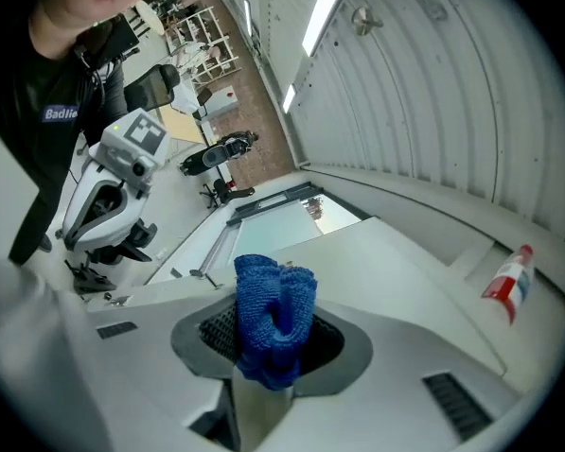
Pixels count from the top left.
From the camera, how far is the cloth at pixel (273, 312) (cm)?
~6.8 cm
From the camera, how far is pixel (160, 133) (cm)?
~14.4 cm
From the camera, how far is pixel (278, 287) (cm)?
~7.1 cm
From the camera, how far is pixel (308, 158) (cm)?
~402.2 cm
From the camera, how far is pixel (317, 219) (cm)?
~206.1 cm
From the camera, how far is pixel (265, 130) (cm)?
~385.2 cm
